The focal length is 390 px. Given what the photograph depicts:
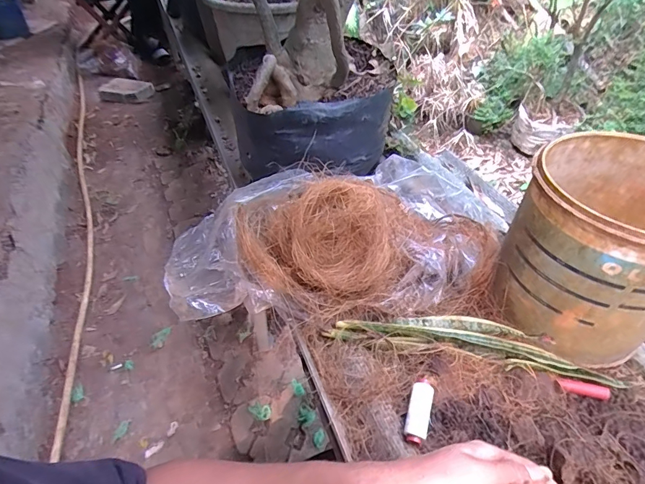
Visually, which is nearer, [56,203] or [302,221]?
[302,221]

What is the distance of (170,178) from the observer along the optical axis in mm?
1930

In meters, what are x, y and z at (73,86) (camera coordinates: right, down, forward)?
(-1.445, -0.902, 2.253)

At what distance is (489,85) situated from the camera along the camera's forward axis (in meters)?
2.451

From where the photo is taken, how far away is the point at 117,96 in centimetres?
228.0

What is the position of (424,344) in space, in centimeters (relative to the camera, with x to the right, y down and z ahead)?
(11.2, 11.2, 42.4)

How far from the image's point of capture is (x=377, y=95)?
0.575 metres

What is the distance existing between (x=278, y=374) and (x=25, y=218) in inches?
41.90

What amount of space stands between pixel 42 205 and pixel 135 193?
1.372ft

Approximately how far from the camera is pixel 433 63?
2.374 metres

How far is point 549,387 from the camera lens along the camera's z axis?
399mm

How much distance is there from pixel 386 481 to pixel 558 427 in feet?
0.752

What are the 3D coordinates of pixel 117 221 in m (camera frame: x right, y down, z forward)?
(-0.894, -0.088, 1.692)

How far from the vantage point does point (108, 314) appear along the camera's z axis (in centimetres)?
136.7

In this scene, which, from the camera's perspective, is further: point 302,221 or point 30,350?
point 30,350

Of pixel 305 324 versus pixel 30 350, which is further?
pixel 30 350

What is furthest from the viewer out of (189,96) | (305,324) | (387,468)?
(189,96)

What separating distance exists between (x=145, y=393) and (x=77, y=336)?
0.363 meters

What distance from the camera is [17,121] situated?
179.0 centimetres

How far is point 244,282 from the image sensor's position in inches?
19.69

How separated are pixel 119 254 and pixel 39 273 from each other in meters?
0.294

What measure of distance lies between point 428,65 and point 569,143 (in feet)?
7.256

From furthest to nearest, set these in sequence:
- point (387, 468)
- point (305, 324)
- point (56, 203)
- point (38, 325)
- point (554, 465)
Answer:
point (56, 203) > point (38, 325) > point (305, 324) > point (554, 465) > point (387, 468)
